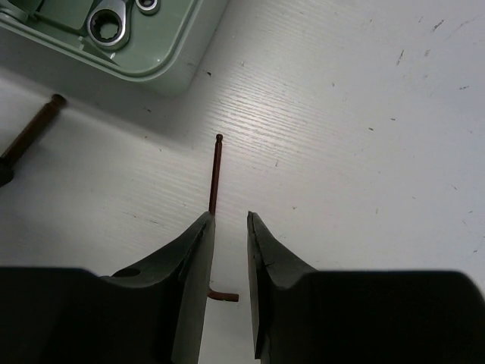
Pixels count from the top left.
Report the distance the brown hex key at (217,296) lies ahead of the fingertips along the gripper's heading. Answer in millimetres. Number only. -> 9
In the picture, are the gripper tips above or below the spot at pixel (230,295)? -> above
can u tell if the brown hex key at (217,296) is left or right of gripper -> left
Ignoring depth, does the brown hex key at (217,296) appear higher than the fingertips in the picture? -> no
